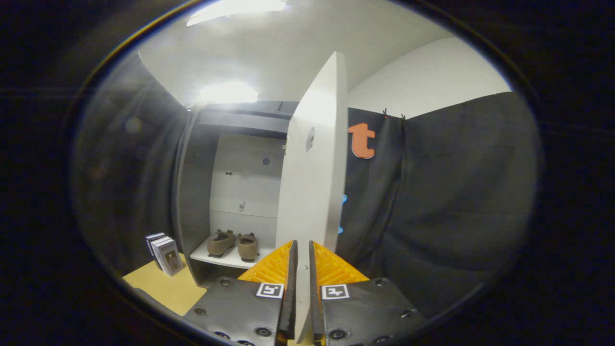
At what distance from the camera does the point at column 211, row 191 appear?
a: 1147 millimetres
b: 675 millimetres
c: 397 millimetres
b

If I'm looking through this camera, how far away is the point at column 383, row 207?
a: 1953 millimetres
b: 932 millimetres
b

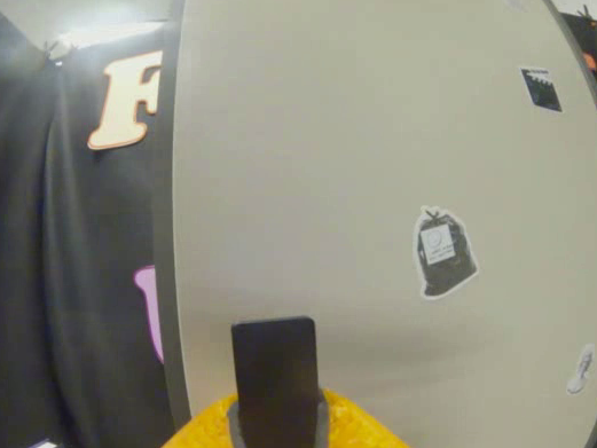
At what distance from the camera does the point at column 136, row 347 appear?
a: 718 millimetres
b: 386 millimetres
a

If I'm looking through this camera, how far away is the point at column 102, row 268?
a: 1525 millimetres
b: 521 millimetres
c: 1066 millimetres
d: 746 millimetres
d

